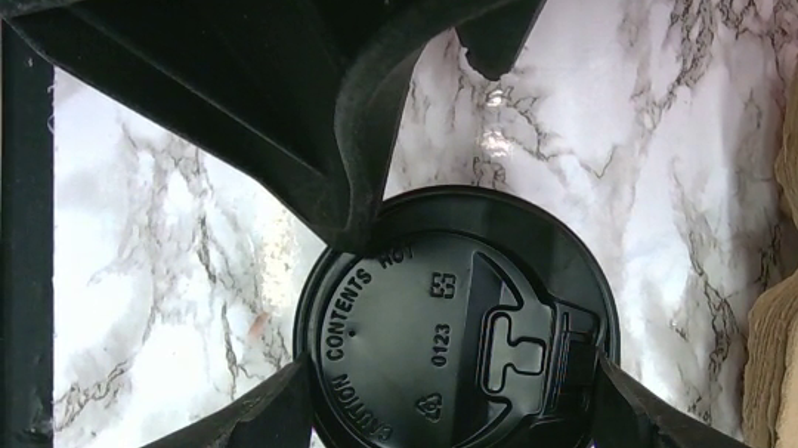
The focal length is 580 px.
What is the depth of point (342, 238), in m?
0.14
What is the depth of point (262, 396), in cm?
11.8
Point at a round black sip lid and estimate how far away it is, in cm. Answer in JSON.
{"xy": [454, 342], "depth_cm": 14.8}
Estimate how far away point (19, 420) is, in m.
0.26
